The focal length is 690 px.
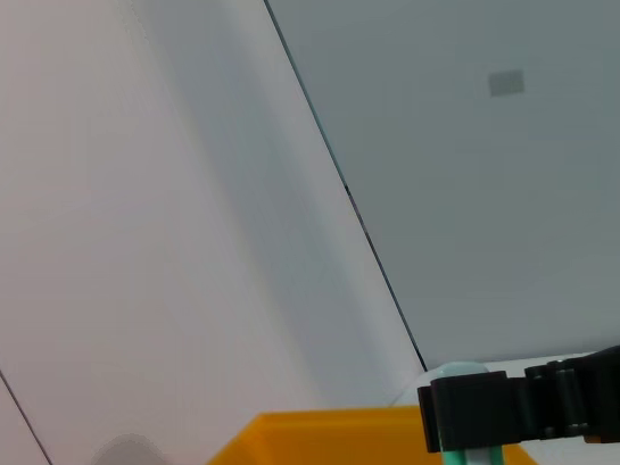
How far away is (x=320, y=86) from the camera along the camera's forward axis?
2.301 feet

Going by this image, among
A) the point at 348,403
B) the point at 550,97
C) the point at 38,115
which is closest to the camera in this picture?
the point at 38,115

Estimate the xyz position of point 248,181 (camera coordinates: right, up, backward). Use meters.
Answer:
(-0.057, 0.047, -0.641)

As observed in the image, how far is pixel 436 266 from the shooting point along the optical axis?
70.9cm

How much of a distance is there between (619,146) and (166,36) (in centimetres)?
39.1

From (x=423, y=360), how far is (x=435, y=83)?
0.30 meters

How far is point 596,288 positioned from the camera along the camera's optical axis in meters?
0.63

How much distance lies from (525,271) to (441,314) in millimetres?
105

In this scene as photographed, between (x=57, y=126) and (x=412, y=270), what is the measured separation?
38.0cm

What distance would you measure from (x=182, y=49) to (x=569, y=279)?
0.41 meters

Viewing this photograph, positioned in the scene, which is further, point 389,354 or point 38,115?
point 389,354

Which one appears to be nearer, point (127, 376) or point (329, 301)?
point (127, 376)

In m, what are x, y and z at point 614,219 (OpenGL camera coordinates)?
(0.260, 0.011, -0.600)

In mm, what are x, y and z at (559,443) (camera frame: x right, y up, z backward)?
(191, -162, -534)

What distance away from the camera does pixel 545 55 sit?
0.58 meters

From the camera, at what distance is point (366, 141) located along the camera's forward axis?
697 millimetres

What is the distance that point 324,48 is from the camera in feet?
2.24

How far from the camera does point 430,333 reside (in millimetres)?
743

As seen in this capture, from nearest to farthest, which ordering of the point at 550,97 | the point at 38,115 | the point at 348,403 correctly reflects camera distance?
the point at 38,115 < the point at 550,97 < the point at 348,403

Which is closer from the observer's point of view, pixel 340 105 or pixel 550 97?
pixel 550 97

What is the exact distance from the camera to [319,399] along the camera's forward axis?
65.1 cm

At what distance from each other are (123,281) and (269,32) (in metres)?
0.31

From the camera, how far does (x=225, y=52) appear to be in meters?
0.65
